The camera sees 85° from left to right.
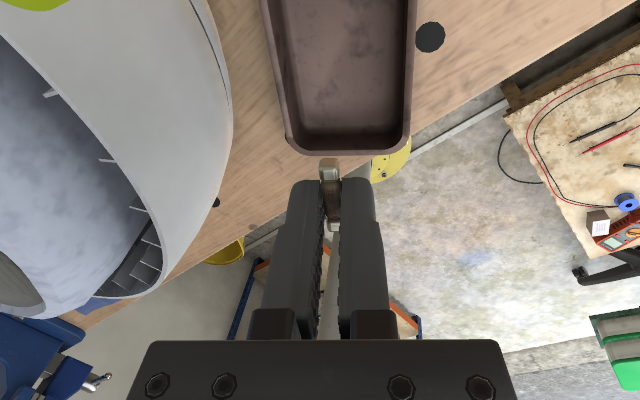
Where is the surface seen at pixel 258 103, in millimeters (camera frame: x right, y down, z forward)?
(-47, -74, 269)

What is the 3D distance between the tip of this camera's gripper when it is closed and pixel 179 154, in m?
0.071

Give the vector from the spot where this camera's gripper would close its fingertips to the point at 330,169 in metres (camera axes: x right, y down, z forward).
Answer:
(-0.001, -0.009, -0.013)

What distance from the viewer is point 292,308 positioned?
0.086 meters

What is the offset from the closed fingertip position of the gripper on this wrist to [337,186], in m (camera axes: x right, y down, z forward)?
(0.001, -0.003, -0.008)

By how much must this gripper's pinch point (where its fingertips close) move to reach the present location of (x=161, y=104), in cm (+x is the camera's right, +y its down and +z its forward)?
(-6.7, -3.6, 0.7)

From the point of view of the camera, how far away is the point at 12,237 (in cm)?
12.2

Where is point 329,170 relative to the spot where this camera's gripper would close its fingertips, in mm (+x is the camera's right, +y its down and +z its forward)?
(-2, -8, -13)

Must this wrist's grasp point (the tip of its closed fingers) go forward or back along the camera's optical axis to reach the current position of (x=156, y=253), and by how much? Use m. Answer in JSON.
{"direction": "forward", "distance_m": 0.071}

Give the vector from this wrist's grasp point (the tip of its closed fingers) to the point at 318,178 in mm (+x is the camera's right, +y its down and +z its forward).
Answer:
(-6, -17, 179)

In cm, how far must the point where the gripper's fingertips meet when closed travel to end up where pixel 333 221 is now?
1.0

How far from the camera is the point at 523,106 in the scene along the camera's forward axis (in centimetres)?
93.0

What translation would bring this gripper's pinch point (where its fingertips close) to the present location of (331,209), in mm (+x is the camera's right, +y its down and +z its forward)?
(-1, 5, -2)

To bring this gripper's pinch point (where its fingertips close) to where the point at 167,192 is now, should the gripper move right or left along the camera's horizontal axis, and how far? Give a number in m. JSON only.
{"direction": "left", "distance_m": 0.070}

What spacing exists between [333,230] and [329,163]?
30mm

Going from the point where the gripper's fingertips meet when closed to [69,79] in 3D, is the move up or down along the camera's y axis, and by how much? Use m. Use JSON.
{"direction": "up", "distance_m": 0.035}

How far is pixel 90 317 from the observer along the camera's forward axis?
1.859ft

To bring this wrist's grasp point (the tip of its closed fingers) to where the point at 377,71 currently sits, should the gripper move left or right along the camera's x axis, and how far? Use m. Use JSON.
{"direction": "right", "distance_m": 0.034}
